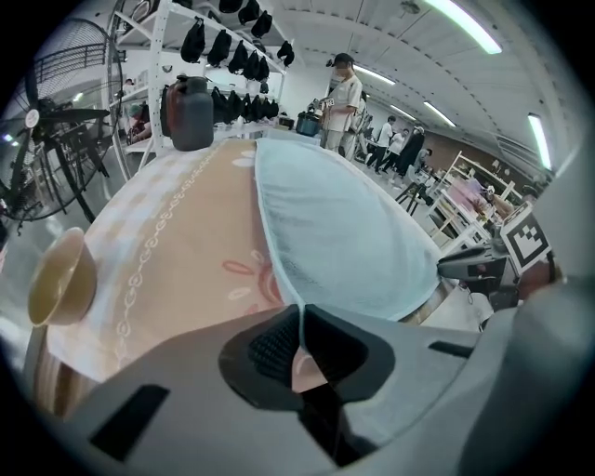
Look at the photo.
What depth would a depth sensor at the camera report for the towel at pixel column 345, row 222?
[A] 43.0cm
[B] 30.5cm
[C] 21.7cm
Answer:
[C] 21.7cm
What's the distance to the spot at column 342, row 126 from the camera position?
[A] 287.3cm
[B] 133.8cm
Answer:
[B] 133.8cm
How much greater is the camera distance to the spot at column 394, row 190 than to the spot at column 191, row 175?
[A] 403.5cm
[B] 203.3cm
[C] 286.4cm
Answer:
[C] 286.4cm
